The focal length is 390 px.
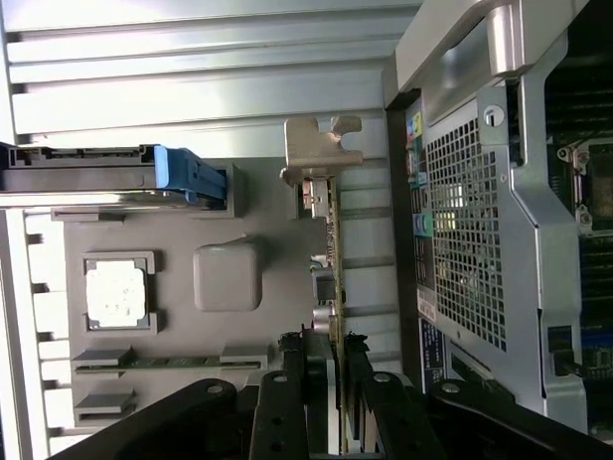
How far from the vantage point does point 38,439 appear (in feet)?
1.038

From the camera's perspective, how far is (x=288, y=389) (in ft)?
0.329

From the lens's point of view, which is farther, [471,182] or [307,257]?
[307,257]

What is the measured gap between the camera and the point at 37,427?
1.036 ft

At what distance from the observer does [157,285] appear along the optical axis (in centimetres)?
30.8

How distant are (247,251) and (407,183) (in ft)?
0.548

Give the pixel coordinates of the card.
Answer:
(332, 259)

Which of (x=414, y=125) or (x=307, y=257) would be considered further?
(x=307, y=257)

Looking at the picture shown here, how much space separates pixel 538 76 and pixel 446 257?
112 mm

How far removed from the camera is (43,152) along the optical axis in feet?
0.517

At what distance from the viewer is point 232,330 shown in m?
0.311

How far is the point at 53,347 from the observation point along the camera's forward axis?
313 mm

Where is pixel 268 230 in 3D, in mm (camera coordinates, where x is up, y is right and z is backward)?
(-1, -30, -311)

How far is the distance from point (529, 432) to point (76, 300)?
31.9 centimetres

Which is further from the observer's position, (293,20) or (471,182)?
(293,20)

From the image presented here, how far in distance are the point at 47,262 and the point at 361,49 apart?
0.305 metres

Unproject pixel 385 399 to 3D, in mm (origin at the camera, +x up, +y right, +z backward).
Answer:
(-41, 19, -93)

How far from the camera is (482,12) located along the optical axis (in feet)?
0.522
